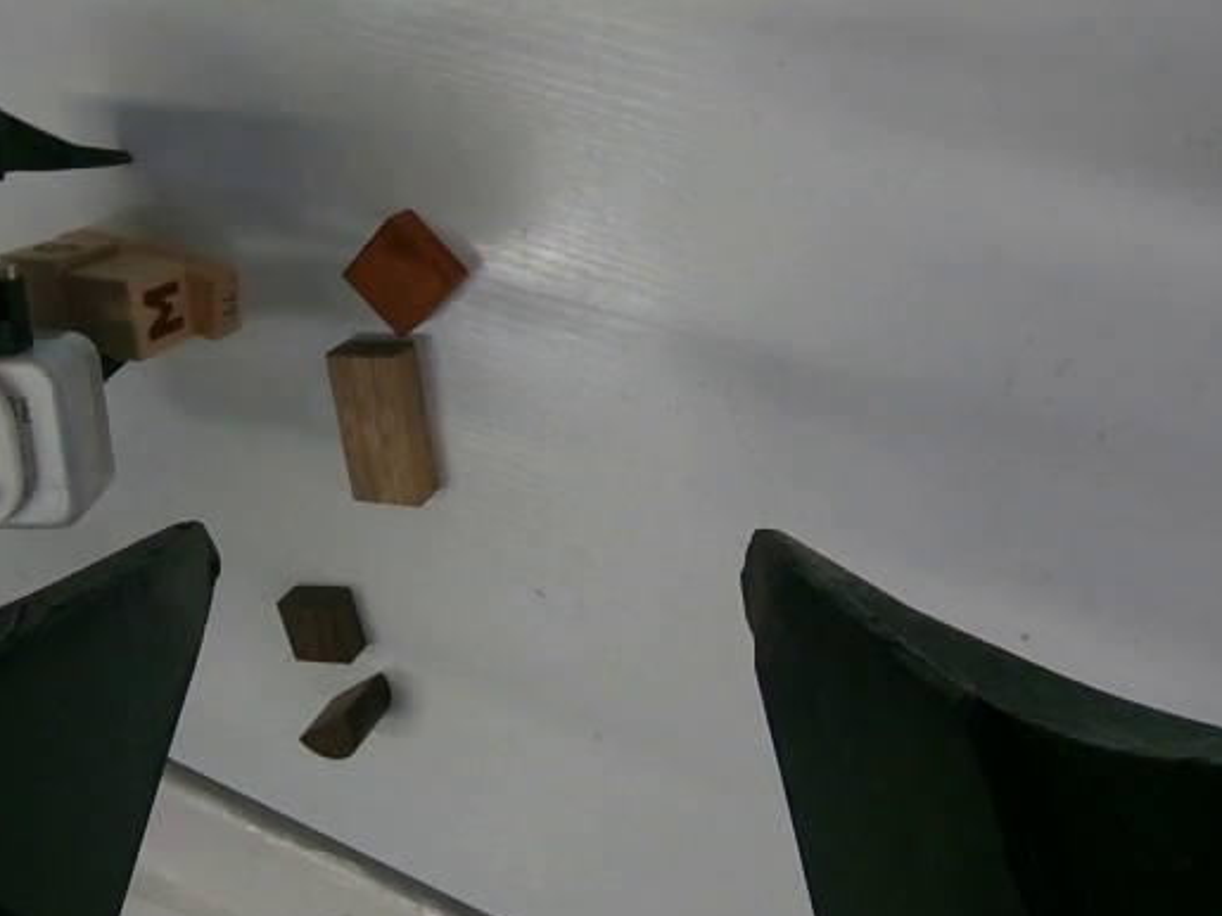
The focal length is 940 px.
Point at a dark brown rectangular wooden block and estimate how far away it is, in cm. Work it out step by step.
Position in the image: (323, 625)
Edges: (311, 587), (333, 662)
Apparent span = sqrt((333 - 311)^2 + (662 - 587)^2) = 78 px
True span ≈ 3.3 cm
Depth = focal length * true span / apparent span = 940 * 3.3 / 78 = 39.8 cm
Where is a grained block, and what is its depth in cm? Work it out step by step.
Position in the image: (376, 373)
Edges: (369, 340), (396, 504)
Apparent span = sqrt((396 - 369)^2 + (504 - 340)^2) = 166 px
True span ≈ 6.1 cm
Depth = focal length * true span / apparent span = 940 * 6.1 / 166 = 34.5 cm
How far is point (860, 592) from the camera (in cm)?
11.1
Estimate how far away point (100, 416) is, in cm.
28.1
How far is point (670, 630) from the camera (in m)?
0.340
